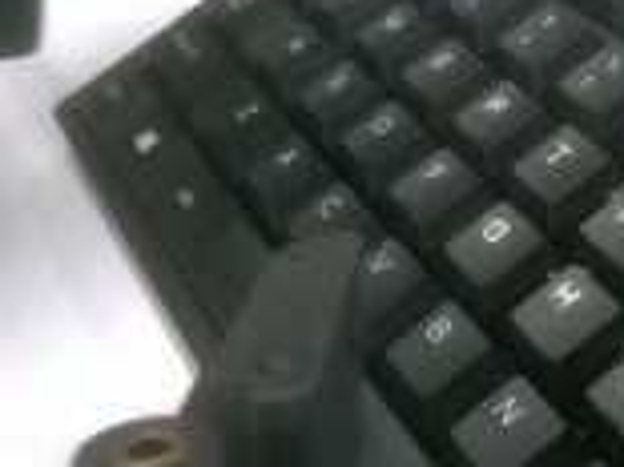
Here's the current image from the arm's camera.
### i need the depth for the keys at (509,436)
approximately 12.8 centimeters

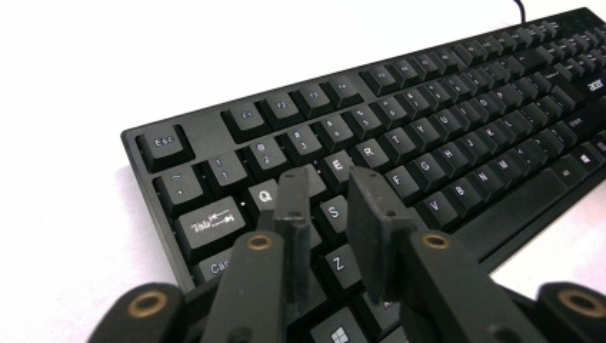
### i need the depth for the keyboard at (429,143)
approximately 16.3 centimeters

